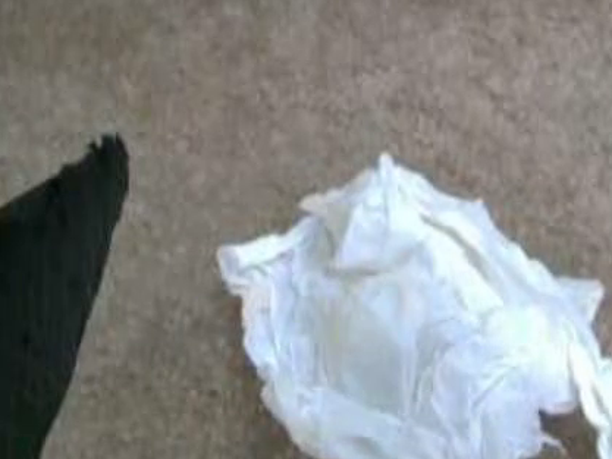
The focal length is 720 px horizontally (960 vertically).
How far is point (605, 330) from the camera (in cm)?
22.5
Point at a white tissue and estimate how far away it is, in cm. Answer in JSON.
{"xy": [423, 342], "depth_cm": 19.5}
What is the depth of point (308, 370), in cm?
19.7
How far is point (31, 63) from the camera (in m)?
0.27
